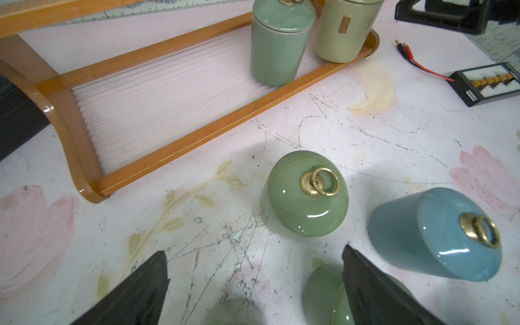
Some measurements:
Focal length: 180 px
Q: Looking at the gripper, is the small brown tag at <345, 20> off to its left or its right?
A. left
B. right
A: B
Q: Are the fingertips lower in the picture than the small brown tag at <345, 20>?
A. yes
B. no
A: A
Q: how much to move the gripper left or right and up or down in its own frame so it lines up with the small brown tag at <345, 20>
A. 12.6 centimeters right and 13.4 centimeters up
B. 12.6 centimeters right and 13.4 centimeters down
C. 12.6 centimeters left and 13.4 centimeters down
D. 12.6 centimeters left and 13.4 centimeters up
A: A
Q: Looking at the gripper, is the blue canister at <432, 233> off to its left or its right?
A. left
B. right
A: B
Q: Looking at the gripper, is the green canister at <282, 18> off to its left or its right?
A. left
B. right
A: B
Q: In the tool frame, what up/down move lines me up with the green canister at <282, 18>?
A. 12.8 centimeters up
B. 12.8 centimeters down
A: A
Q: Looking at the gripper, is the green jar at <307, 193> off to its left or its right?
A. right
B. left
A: A
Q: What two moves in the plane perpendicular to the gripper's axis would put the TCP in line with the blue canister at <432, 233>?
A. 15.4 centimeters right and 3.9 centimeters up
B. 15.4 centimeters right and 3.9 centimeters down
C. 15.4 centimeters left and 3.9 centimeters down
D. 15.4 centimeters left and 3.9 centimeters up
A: B
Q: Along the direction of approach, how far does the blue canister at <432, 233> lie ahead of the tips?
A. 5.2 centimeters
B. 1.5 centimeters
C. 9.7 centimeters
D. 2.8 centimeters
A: A
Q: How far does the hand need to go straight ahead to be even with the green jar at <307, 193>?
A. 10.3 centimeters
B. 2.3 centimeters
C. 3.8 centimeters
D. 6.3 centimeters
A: D
